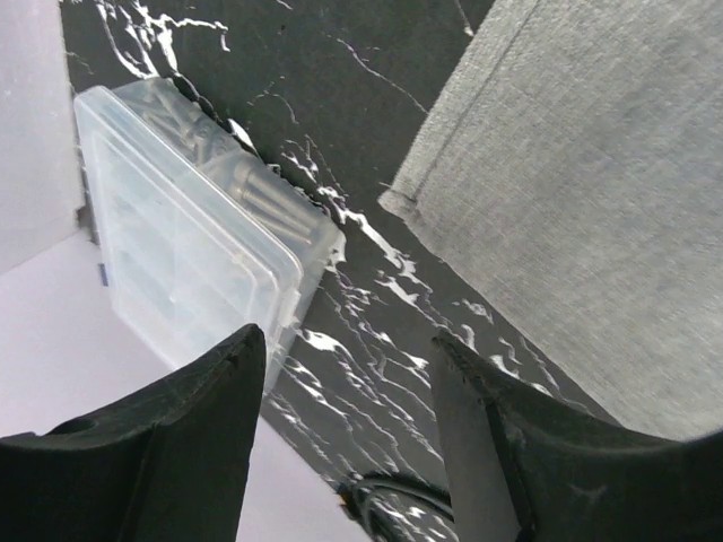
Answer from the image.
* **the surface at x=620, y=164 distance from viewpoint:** 5.3 inches
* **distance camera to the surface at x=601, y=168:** 5.5 inches
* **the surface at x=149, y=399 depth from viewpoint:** 3.4 inches
